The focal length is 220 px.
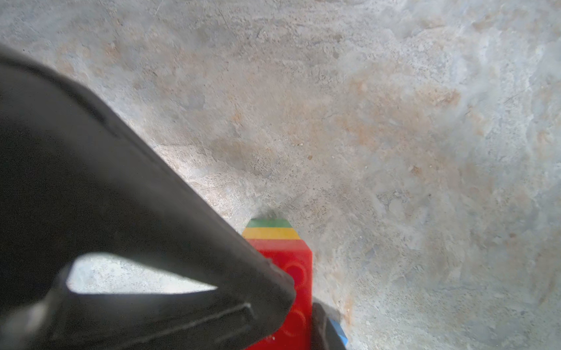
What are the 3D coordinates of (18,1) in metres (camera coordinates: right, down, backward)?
(-0.224, -0.139, -0.185)

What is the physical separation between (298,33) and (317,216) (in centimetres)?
14.5

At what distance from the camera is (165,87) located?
18.6 cm

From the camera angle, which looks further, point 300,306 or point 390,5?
point 390,5

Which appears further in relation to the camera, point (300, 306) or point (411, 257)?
point (411, 257)

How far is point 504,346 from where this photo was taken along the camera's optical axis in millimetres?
187

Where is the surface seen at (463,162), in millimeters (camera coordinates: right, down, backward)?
(153, -9, -195)

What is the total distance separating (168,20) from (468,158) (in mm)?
276

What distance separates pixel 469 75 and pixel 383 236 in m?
0.15

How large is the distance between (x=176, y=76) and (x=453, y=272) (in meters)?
0.28

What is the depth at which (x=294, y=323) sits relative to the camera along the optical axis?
0.247ft

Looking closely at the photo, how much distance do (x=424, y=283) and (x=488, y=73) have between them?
17.3 centimetres

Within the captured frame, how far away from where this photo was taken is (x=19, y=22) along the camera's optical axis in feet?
0.60

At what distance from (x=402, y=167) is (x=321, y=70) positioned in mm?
102

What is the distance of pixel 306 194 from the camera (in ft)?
0.61

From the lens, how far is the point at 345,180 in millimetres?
189

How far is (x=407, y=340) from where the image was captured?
18.3cm

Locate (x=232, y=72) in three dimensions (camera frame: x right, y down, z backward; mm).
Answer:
(-41, -80, -190)

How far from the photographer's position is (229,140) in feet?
0.61

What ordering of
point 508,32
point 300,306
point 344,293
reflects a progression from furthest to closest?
1. point 508,32
2. point 344,293
3. point 300,306

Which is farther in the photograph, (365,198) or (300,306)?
(365,198)

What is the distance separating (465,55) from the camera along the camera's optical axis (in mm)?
200

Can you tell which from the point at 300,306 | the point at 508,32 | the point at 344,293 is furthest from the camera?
the point at 508,32
